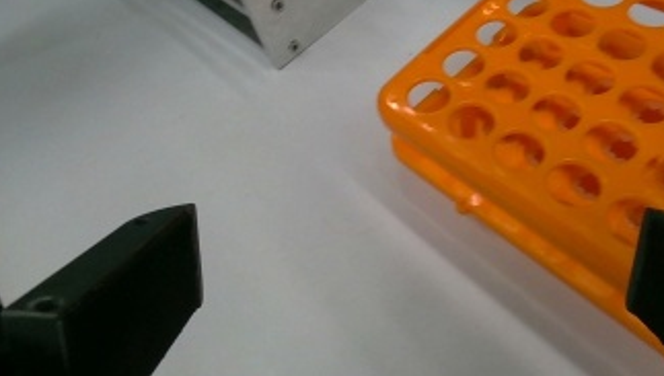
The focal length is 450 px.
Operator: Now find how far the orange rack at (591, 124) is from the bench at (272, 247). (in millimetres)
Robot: 150 mm
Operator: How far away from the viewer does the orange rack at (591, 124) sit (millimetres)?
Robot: 157 mm
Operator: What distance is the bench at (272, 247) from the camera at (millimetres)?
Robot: 223 mm
